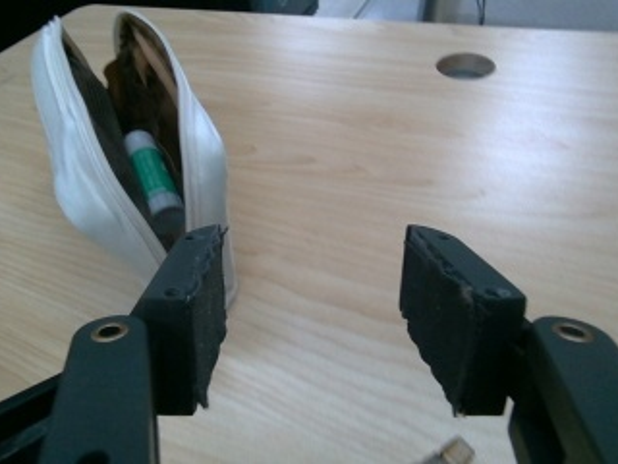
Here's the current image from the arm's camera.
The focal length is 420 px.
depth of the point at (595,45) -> 389 mm, roughly.
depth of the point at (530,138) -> 311 mm, roughly.
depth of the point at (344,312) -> 227 mm, roughly.
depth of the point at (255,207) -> 285 mm, roughly.
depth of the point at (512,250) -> 247 mm, roughly.
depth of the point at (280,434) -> 188 mm, roughly.
